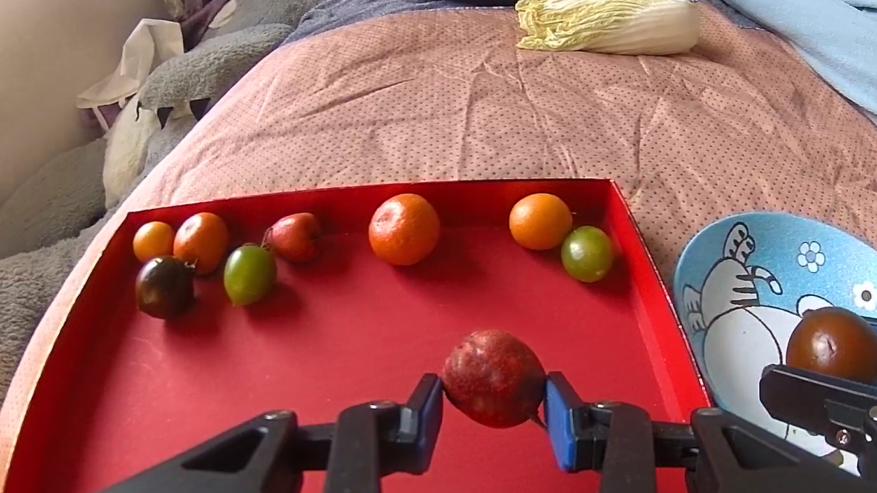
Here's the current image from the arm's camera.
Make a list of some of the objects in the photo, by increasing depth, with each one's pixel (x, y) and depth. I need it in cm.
1. red fruit: [492, 376], 14.5 cm
2. green tomato: [250, 272], 23.7 cm
3. orange tangerine: [404, 229], 25.0 cm
4. green tomato: [587, 255], 25.3 cm
5. red fruit: [295, 238], 25.6 cm
6. orange tangerine: [541, 221], 26.7 cm

